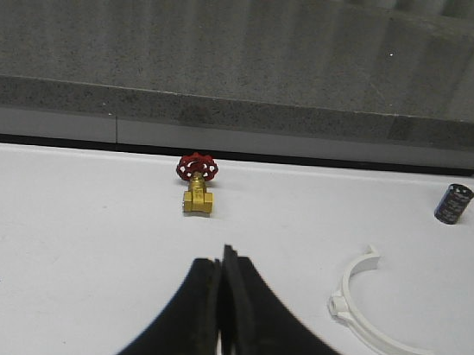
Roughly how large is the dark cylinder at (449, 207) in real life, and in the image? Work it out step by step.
True size ≈ 5.3 cm
Edges: (441, 221), (465, 185)
Size in the image = √((465 − 441)² + (221 − 185)²) = 43 px
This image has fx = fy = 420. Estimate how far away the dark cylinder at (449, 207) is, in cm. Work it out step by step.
Distance from the camera = focal length × true size / size in the image = 420 × 5.3 / 43 = 51.8 cm
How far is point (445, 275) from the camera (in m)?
0.468
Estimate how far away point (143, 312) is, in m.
0.384
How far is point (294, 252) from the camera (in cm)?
47.0
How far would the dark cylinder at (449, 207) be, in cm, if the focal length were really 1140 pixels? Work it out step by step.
Distance from the camera = focal length × true size / size in the image = 1140 × 5.3 / 43 = 140.5 cm
